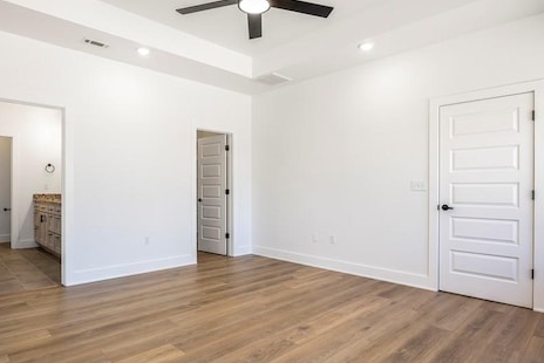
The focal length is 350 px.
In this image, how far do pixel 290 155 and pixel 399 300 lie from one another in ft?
9.18

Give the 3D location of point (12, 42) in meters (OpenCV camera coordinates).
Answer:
(-2.84, -1.51, 3.65)

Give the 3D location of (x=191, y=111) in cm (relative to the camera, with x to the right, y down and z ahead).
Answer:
(-127, -109, 539)

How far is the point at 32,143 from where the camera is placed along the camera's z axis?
6943mm

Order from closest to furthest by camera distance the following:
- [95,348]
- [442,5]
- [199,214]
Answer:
[95,348], [442,5], [199,214]

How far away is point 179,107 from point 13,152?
413 centimetres

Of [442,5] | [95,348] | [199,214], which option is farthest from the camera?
[199,214]

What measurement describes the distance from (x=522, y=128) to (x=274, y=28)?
9.57 ft

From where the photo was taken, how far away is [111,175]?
4.48m

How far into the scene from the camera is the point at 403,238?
443 centimetres

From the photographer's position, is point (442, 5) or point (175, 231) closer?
point (442, 5)

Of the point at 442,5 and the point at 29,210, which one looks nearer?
the point at 442,5

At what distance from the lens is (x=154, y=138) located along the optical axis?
492cm

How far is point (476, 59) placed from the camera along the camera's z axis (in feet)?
12.8

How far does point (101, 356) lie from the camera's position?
2.38m

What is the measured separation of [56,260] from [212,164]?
3076mm

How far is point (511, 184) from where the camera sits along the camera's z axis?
145 inches

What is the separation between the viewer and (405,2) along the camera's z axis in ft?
12.2

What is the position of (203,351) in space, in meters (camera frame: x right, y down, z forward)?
(-0.51, 1.25, 2.50)

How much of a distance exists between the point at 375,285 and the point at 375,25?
305 centimetres

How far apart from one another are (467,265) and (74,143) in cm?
478

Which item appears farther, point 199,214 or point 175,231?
point 199,214

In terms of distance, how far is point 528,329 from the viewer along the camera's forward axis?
306 centimetres
